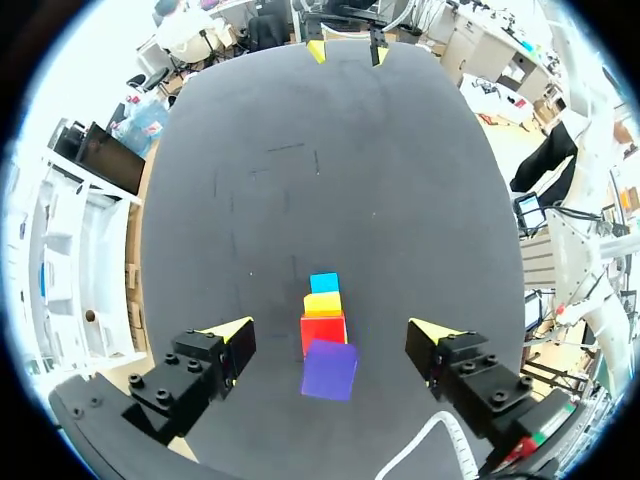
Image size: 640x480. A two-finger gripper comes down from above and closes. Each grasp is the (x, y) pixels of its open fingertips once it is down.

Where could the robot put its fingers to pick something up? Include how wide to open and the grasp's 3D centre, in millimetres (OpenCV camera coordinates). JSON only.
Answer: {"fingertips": [[288, 340], [367, 337]], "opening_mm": 59, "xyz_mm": [-2, 71, 145]}

